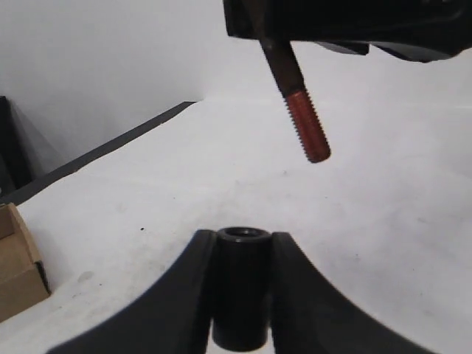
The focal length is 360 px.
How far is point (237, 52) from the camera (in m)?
0.810
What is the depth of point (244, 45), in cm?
79.5
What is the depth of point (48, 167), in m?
1.376
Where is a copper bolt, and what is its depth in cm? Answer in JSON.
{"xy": [302, 110], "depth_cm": 13.1}
